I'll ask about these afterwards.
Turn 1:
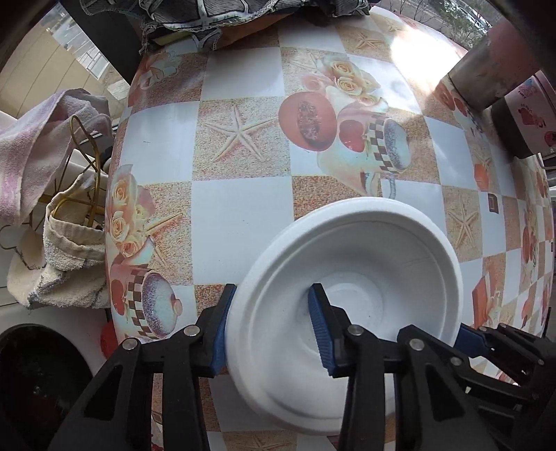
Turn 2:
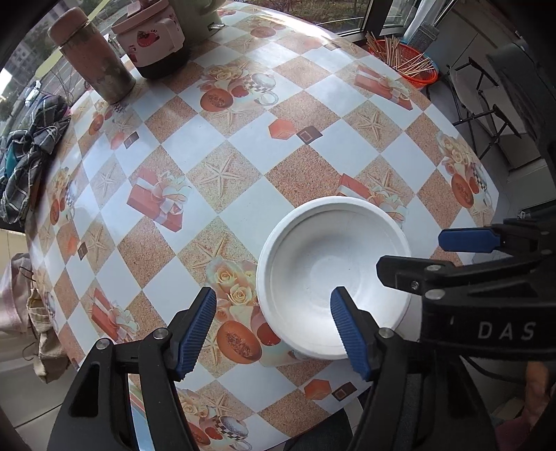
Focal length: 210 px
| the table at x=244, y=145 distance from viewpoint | 23.1 centimeters |
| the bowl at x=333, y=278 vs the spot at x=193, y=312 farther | the bowl at x=333, y=278 |
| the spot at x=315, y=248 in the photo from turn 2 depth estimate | 20.2 centimeters |
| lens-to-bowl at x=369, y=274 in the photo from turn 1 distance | 12.1 centimeters |
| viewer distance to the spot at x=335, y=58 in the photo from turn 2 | 24.6 centimeters |
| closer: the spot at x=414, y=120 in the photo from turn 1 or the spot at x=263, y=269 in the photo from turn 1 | the spot at x=263, y=269 in the photo from turn 1 |
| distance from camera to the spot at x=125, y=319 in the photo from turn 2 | 20.9 centimeters |
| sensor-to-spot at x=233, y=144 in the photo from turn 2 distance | 23.1 centimeters |
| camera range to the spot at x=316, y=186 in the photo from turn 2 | 22.2 centimeters |
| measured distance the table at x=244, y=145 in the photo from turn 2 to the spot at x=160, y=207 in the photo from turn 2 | 12.0 centimeters |
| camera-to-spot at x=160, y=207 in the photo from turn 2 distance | 22.5 centimeters |
